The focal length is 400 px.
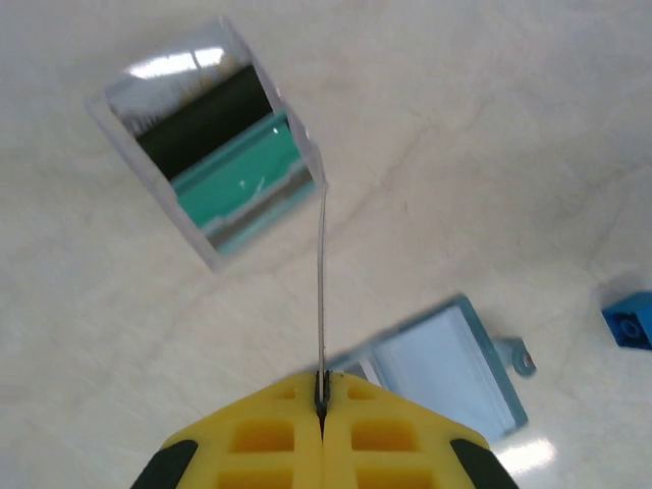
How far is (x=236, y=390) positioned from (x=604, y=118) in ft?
1.21

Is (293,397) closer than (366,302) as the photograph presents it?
Yes

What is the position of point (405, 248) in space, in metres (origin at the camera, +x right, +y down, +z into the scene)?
(0.065, 0.002, 0.303)

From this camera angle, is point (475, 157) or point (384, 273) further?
point (475, 157)

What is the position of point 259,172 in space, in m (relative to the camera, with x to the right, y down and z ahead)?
(-0.040, -0.049, 0.266)

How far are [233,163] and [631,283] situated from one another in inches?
12.65

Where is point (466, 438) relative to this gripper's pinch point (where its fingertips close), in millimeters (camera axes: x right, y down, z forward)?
(22, -5, -30)

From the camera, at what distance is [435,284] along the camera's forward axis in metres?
0.30

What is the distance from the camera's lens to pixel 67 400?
0.868ft

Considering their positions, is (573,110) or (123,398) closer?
(123,398)

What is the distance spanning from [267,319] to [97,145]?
7.02 inches

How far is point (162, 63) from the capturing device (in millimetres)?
240

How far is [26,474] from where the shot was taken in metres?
0.26

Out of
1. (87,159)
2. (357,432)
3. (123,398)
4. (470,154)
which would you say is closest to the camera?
(357,432)

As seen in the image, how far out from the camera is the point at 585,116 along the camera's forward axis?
0.34m

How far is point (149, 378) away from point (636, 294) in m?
0.37

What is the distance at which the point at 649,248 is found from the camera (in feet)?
1.06

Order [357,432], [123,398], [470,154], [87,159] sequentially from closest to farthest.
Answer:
[357,432] → [123,398] → [87,159] → [470,154]

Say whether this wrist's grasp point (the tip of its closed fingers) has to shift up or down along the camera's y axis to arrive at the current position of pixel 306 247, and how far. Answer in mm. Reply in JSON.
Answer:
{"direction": "up", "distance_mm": 34}

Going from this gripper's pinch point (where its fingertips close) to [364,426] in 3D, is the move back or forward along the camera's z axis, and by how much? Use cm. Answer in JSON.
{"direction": "back", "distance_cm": 2.3}

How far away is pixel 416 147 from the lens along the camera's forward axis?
0.32 metres

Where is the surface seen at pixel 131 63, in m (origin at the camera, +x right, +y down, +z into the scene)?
(-0.144, -0.139, 0.302)

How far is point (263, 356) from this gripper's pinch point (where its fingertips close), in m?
0.20

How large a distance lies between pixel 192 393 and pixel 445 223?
223mm

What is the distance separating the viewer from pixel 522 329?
11.92 inches

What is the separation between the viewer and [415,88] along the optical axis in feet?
1.06

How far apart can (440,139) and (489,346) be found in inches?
6.45
